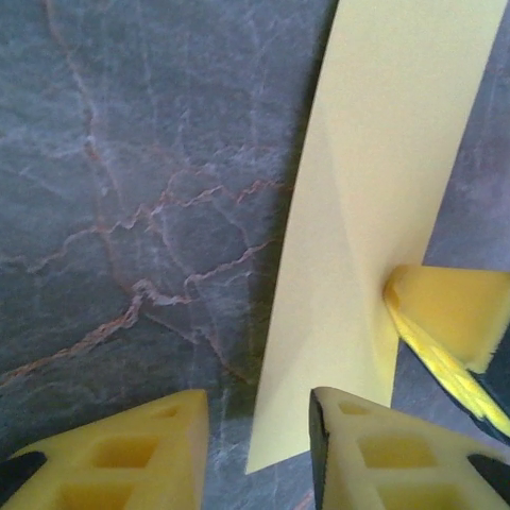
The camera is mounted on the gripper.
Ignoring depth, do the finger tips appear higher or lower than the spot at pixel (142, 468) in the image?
Higher
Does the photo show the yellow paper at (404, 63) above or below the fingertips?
Above
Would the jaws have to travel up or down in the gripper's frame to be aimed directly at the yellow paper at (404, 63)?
Up
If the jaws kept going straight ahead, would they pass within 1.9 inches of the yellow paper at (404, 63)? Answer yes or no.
No
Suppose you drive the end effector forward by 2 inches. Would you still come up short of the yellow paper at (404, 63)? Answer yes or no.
Yes
